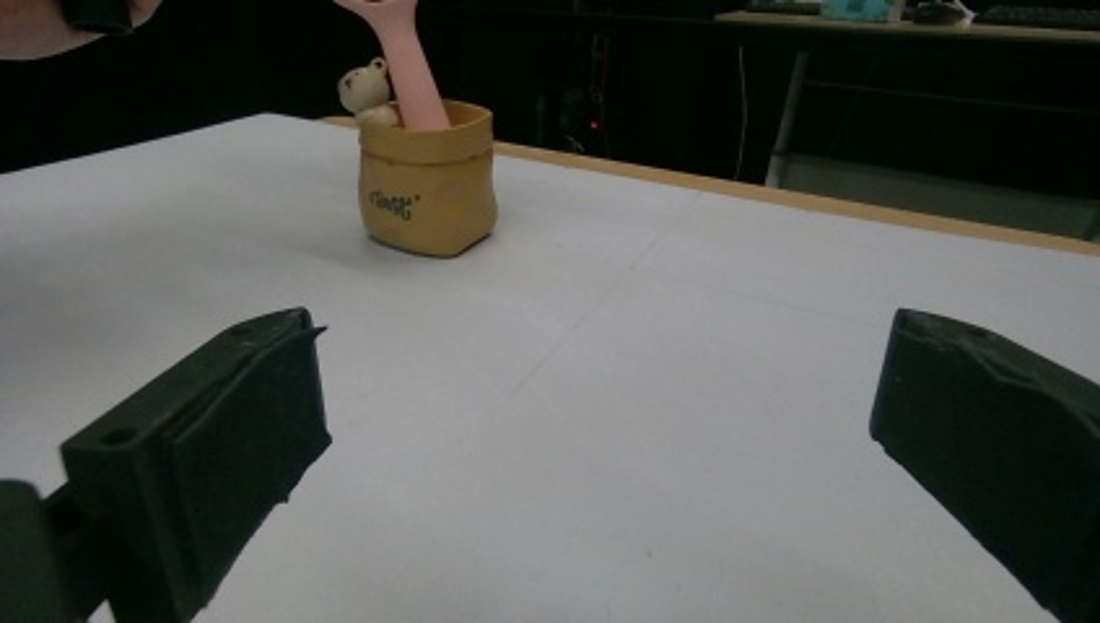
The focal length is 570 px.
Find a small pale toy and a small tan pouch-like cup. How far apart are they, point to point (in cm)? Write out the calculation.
Small pale toy: pixel (364, 84), depth ≈ 30.3 cm
Small tan pouch-like cup: pixel (426, 170), depth ≈ 30.8 cm
Difference across the image ≈ 5.6 cm
Depth difference = 30.8 - 30.3 = 0.5 cm
Total distance = sqrt(difference across the image^2 + depth difference^2) = sqrt(5.6^2 + 0.5^2) = 5.6 cm
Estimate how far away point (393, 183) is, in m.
0.316
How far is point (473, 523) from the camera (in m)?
0.178
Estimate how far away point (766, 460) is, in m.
0.201
